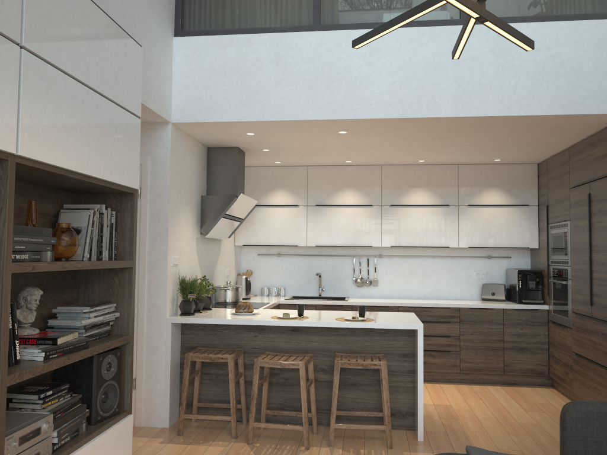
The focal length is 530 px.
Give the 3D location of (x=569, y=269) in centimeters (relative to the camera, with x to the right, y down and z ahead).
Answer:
(250, 39, 493)

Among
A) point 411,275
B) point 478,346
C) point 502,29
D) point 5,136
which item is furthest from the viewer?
point 411,275

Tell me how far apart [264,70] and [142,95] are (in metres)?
0.99

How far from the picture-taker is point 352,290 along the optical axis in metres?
6.35

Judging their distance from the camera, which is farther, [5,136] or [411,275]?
[411,275]

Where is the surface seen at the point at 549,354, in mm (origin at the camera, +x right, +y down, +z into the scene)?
(2558, 1321, 5460)

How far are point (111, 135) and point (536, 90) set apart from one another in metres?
3.02

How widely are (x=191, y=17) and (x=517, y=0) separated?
256 cm

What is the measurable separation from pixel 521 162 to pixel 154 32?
161 inches

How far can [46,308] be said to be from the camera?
2564mm

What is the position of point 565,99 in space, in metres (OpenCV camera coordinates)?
(1.92, -0.94, 3.85)

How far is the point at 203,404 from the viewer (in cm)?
422

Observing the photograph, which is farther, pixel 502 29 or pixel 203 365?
pixel 203 365

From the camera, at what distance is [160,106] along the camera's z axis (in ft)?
13.1

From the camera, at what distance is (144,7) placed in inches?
146

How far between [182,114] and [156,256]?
3.80 ft

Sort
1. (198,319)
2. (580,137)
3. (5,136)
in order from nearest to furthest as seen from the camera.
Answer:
(5,136) < (198,319) < (580,137)

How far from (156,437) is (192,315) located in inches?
37.2

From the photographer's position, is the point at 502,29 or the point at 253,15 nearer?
the point at 502,29

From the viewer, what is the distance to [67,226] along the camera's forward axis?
7.79ft

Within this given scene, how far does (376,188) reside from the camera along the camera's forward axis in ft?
19.9

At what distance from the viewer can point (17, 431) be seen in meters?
1.90

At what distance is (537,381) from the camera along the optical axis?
5522 millimetres
